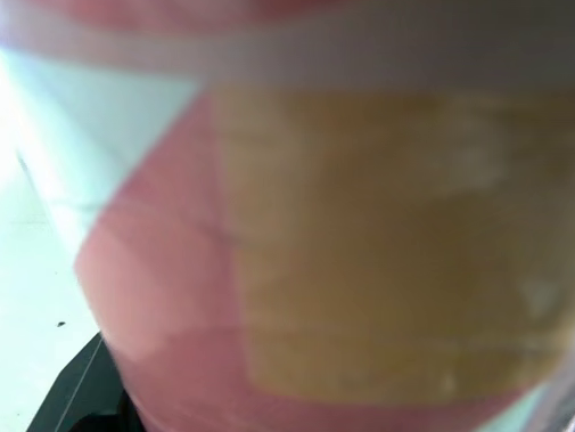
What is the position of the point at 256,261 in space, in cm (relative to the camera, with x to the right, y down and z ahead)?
(-0.4, 0.5, 5.3)

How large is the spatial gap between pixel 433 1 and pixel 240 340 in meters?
0.044

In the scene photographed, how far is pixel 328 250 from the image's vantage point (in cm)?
5.1

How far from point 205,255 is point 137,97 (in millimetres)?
20

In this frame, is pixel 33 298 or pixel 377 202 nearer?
pixel 377 202

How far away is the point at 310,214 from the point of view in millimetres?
51

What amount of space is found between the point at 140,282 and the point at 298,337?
0.87 inches

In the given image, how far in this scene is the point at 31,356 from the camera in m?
0.110

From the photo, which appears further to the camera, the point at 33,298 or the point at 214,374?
the point at 33,298

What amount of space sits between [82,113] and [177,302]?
0.026 meters

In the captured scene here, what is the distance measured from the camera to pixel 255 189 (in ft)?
0.168

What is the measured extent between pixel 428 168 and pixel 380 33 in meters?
0.015

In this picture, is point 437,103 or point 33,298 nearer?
point 437,103

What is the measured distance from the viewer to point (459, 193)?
0.051m

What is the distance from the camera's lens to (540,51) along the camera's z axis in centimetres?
4.9

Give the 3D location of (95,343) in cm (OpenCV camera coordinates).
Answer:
(-3.1, 2.1, 7.2)

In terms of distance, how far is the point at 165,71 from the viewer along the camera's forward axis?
52mm

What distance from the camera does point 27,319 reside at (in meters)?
0.119

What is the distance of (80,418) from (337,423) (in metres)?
0.035

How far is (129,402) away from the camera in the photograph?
0.064m

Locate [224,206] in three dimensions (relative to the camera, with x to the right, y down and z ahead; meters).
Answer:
(-0.007, -0.001, 0.052)
